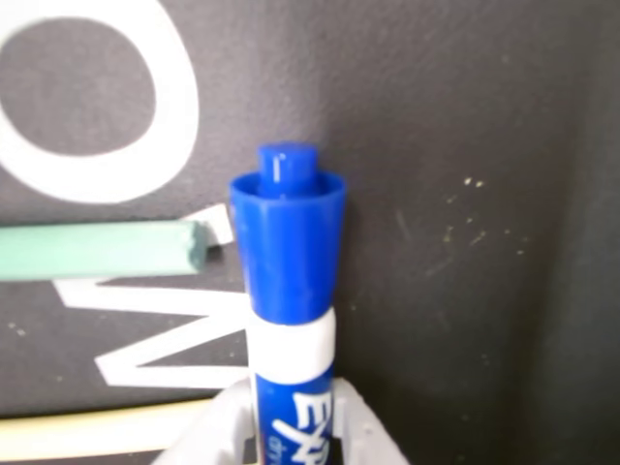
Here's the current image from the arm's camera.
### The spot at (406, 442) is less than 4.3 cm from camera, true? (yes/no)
No

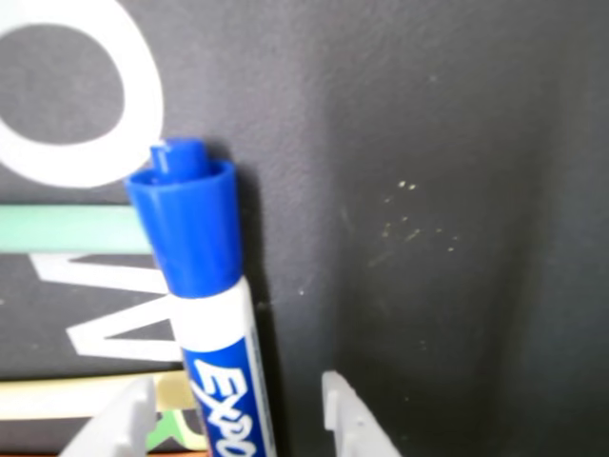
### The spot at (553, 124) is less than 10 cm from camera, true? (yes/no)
Yes

